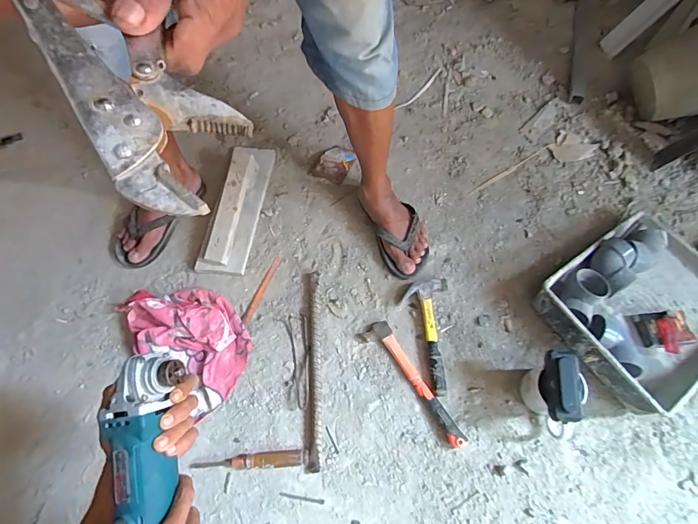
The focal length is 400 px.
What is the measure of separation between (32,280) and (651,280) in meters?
1.300

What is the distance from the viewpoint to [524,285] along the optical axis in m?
0.815

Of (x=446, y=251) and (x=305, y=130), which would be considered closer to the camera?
(x=446, y=251)

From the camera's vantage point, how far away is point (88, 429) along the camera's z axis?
758mm

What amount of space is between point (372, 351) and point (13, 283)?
78.1cm

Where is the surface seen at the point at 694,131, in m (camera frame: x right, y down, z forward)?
(0.843, -0.318, 0.920)

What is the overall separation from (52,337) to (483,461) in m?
0.853

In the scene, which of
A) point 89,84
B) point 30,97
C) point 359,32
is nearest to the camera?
point 89,84

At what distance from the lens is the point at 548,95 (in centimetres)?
106.3

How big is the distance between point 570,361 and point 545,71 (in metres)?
0.879

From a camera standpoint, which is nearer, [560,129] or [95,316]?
[95,316]

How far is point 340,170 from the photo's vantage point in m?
0.973

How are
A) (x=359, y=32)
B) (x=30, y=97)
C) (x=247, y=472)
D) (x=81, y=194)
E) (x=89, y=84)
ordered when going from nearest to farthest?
1. (x=89, y=84)
2. (x=359, y=32)
3. (x=247, y=472)
4. (x=81, y=194)
5. (x=30, y=97)

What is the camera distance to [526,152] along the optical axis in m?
0.979

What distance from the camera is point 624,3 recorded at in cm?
111.1

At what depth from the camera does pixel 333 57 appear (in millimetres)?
541

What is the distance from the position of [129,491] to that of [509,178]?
917 millimetres

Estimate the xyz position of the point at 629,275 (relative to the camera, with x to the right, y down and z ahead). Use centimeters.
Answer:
(52.7, 2.4, 72.3)

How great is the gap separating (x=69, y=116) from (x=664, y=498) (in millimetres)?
1527

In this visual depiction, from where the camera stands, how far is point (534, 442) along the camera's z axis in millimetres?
703

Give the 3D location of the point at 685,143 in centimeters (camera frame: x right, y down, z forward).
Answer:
(83.7, -29.4, 94.1)

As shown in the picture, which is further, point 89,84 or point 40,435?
point 40,435

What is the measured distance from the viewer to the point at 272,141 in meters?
1.021
